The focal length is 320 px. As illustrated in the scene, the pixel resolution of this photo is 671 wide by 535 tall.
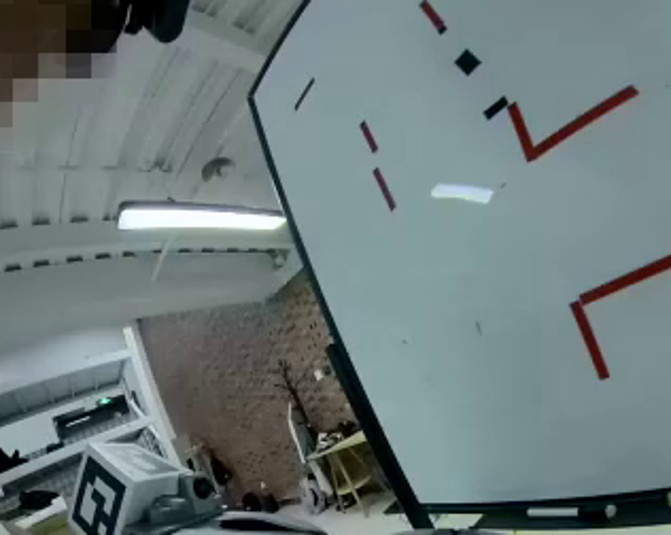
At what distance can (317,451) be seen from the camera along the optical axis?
109.19 inches

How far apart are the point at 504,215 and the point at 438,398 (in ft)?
0.795

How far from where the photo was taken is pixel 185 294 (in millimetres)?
3605

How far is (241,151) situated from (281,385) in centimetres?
267.3

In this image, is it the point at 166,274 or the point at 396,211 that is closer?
the point at 396,211

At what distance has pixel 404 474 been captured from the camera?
0.444m

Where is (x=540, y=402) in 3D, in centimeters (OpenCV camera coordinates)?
(20.6, 13.3, 26.2)

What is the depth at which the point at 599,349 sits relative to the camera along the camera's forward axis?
215mm

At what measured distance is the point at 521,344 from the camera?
0.925ft

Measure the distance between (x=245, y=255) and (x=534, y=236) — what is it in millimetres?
4044

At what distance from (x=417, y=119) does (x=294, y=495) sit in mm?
4697

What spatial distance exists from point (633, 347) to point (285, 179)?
1.976 ft

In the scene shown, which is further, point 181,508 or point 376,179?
point 376,179

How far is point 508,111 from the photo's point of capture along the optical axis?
0.290 meters

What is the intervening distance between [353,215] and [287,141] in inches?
9.40

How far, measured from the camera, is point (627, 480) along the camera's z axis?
174 mm

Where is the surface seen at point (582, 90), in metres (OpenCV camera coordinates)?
(0.197, -0.177, 0.230)

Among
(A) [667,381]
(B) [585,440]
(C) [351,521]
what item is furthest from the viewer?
(C) [351,521]

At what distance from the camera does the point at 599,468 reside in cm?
20.0

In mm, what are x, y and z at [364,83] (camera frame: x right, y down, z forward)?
(26, -258, 459)

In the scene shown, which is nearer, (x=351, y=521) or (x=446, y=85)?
(x=446, y=85)

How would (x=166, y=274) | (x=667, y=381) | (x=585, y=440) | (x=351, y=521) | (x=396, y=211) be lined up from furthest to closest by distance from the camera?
(x=166, y=274) → (x=351, y=521) → (x=396, y=211) → (x=585, y=440) → (x=667, y=381)

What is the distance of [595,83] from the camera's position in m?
0.220
